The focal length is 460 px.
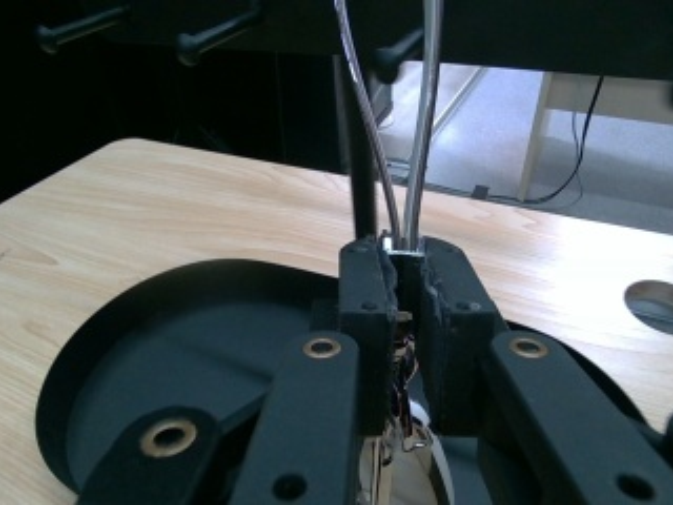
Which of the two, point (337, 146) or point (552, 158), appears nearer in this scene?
point (337, 146)

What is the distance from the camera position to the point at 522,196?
4.980 feet

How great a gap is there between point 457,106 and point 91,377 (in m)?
2.203

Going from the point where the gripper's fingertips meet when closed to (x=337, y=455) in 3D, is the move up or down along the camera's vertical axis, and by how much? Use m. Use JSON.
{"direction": "down", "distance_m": 0.016}

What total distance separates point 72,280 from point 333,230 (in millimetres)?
196

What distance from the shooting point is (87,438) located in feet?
0.801

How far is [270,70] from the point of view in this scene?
4.202 ft

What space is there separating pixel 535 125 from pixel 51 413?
1429mm

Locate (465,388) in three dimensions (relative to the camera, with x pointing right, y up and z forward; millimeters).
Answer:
(23, -24, 79)

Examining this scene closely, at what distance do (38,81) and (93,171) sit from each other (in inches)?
27.39

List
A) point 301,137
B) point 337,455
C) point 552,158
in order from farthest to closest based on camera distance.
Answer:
point 552,158 → point 301,137 → point 337,455

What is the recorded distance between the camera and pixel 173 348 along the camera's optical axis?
287 mm

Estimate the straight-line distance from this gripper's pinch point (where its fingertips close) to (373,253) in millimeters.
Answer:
19

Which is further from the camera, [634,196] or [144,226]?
[634,196]

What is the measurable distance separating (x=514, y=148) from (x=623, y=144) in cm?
43.1

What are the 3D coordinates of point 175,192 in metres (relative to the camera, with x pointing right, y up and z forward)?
(-0.149, 0.056, 0.435)

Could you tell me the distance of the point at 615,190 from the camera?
5.005 feet

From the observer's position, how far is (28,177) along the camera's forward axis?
1.013m

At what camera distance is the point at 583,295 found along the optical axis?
0.294 meters

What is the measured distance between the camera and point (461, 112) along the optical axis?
85.00 inches

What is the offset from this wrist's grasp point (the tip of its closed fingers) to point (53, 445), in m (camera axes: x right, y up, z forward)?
(-0.155, -0.089, 0.122)

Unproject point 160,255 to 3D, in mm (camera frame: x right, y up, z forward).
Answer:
(-135, -2, 360)

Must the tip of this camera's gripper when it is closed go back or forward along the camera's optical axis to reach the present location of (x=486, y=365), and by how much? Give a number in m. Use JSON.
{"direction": "back", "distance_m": 0.039}

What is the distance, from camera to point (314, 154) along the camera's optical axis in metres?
1.499

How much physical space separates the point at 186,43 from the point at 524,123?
84.22 inches

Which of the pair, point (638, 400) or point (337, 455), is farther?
point (638, 400)

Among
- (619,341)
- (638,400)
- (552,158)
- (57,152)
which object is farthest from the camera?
(552,158)
